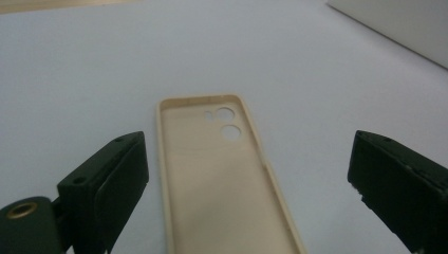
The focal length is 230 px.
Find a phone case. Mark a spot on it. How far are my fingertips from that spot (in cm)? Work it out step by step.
Where the fingertips would meet: pixel (243, 142), depth ≈ 11.4 cm
Phone case: pixel (227, 217), depth ≈ 15.8 cm
Forward = object depth − fingertip depth = 15.8 − 11.4 = 4.4 cm
Right of the fingertips ≈ -0.7 cm
Down from the fingertips ≈ 5.5 cm
Straight-line distance = √(forward² + right² + down²) = √(4.4² + (-0.7)² + 5.5²) = 7.1 cm
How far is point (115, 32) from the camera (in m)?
0.276
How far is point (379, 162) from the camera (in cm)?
7.7
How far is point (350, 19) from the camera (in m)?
0.399
